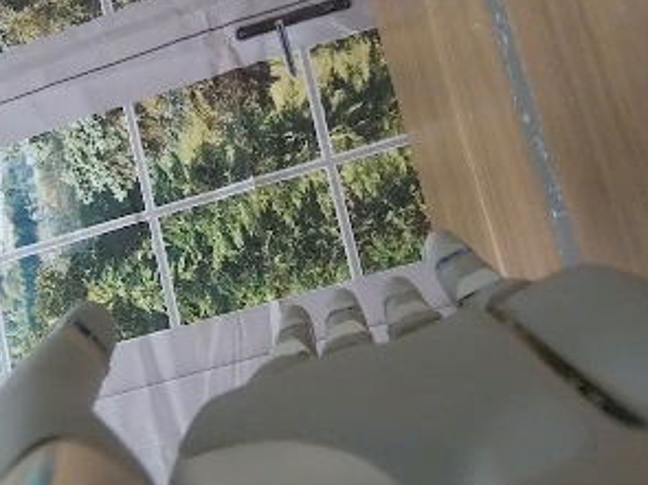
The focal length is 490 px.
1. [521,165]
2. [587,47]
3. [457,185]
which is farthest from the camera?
[457,185]

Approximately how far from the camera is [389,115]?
1.694ft

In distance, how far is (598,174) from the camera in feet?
0.698

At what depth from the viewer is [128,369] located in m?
0.497

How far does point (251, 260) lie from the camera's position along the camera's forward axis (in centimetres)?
50.8

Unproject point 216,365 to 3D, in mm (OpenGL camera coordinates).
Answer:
(-116, -118, -504)

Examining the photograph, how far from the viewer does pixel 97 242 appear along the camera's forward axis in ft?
1.645

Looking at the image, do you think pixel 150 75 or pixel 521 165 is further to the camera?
pixel 150 75

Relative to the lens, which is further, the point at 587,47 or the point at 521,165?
the point at 521,165

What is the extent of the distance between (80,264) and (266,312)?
210mm

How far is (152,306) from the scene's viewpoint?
0.501 meters

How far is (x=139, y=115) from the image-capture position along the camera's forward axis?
50.6 centimetres

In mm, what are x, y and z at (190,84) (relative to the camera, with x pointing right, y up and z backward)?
(-147, 158, -508)

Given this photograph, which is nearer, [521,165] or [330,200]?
[521,165]

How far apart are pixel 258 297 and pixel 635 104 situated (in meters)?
0.383

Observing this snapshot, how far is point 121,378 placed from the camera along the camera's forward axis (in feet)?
1.629

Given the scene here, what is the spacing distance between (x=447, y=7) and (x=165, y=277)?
0.353 meters

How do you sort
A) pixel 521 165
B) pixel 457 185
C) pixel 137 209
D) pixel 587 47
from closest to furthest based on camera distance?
pixel 587 47 → pixel 521 165 → pixel 457 185 → pixel 137 209

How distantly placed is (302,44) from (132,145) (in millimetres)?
208

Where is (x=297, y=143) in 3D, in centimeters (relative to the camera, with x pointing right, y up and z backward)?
(-3.1, 9.6, -51.2)

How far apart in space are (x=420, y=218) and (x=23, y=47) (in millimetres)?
474

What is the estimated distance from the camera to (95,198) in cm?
50.3

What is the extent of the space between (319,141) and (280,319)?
0.576 feet
